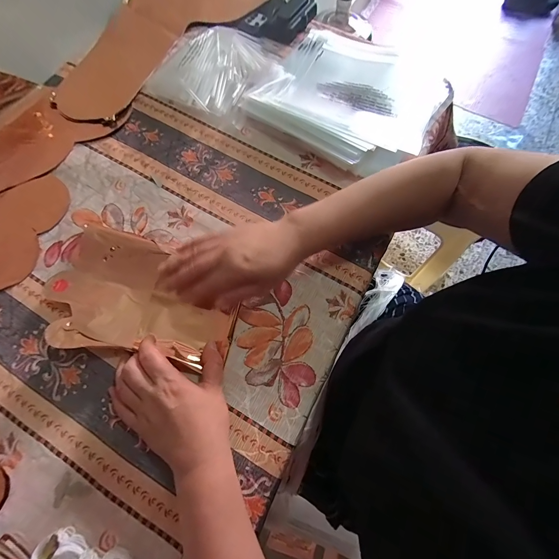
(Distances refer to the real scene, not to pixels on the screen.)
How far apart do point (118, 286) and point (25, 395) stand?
0.147m

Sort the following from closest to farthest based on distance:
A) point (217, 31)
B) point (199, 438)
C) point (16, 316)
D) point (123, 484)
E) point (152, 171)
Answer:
point (199, 438), point (123, 484), point (16, 316), point (152, 171), point (217, 31)

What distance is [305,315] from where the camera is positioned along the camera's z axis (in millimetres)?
347

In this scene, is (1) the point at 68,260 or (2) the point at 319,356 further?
(1) the point at 68,260

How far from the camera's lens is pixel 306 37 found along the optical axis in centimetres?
48.7

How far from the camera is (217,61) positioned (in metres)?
0.439

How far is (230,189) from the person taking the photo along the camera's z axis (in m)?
0.403

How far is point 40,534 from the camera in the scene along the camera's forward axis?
0.270 meters

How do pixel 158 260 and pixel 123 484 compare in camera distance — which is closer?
pixel 123 484

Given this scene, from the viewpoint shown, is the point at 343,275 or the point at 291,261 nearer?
the point at 291,261

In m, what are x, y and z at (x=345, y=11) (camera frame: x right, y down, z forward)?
(0.226, -0.918, 0.987)

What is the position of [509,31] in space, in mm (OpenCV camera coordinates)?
(1165, -1253, 1454)

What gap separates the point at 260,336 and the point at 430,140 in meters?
0.387

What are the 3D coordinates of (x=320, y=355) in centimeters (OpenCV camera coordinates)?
(4.6, 8.7, 32.9)

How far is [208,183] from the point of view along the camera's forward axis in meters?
0.405

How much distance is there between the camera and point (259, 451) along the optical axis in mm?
298

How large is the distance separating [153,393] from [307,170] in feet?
1.118

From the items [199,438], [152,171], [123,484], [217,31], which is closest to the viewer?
[199,438]

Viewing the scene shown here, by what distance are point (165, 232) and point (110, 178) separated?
11.9 cm

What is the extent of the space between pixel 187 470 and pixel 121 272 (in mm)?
232

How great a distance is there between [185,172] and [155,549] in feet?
1.413

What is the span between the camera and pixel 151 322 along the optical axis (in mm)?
332

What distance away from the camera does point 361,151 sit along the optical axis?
0.389 metres
